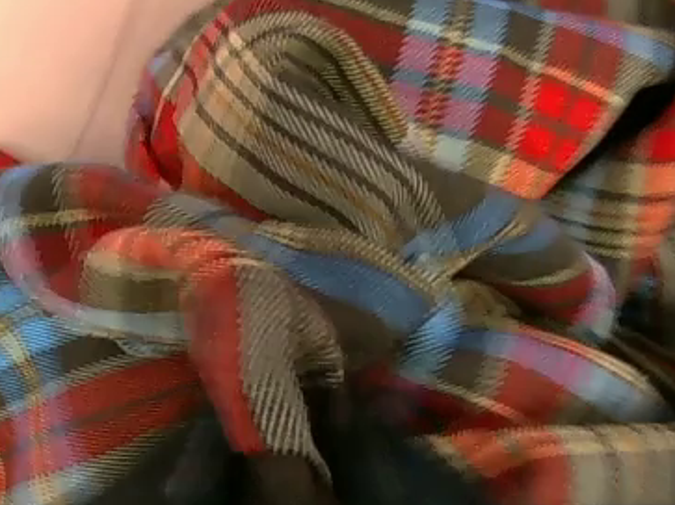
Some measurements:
If you stretched a string from pixel column 2, row 348 straight to pixel column 242, row 197, how long would it be? Answer in a sentence. -> A straight line from pixel column 2, row 348 to pixel column 242, row 197 would be 6.1 cm long.
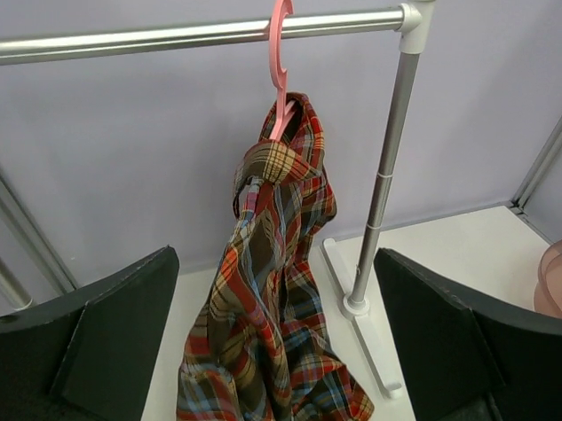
If you stretched a string from pixel column 74, row 346 straight to pixel column 423, row 216, how long would it be? Answer in a sentence. -> A straight line from pixel column 74, row 346 to pixel column 423, row 216 would be 95.9 cm long.
